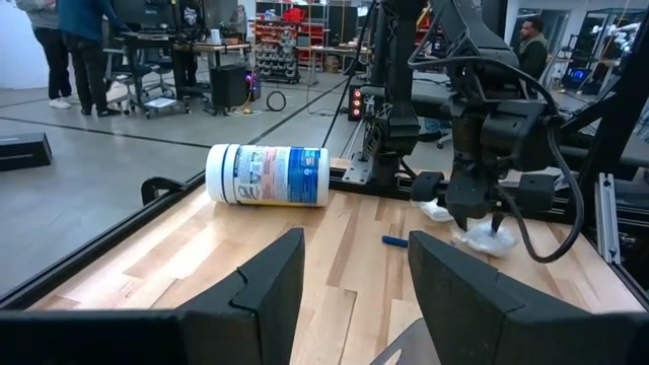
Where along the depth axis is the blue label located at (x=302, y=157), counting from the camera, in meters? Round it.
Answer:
Around 0.57 m.
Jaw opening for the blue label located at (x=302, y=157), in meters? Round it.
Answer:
Around 0.05 m.
